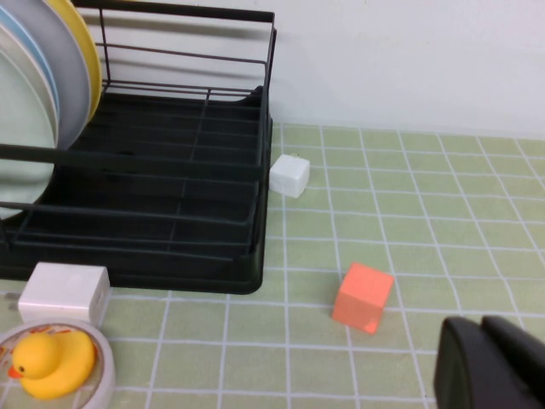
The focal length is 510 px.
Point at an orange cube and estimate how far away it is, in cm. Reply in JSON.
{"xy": [363, 296], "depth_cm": 40.4}
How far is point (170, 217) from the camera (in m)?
0.41
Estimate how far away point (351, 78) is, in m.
0.63
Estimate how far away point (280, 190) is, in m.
0.54
